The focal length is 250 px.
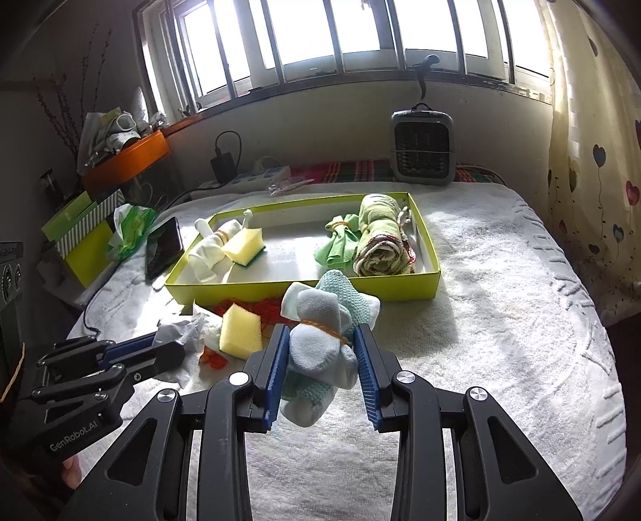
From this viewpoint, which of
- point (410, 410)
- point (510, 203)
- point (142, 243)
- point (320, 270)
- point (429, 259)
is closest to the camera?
point (410, 410)

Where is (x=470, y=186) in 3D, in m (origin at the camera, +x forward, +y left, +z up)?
(0.350, -0.263, 0.143)

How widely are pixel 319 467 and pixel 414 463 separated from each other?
0.114m

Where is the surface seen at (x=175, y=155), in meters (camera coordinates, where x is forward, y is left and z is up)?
(0.606, 0.438, 0.348)

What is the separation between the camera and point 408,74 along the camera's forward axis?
0.379 m

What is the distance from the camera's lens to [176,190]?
65.6 cm

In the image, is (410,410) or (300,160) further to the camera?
(300,160)

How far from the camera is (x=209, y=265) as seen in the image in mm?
271

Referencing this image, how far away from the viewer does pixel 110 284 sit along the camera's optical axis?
0.338 m

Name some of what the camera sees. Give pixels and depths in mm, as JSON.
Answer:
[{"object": "yellow-green tray", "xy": [267, 292], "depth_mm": 215}, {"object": "white towel", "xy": [501, 289], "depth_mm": 194}]

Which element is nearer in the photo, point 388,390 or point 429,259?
point 388,390

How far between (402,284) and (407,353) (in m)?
0.055

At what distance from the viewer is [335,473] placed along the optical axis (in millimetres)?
117

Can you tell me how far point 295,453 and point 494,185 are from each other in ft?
1.618

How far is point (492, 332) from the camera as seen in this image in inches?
6.54

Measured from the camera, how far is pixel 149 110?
1.621 feet

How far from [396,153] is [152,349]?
42.7cm

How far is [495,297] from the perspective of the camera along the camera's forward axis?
7.46 inches
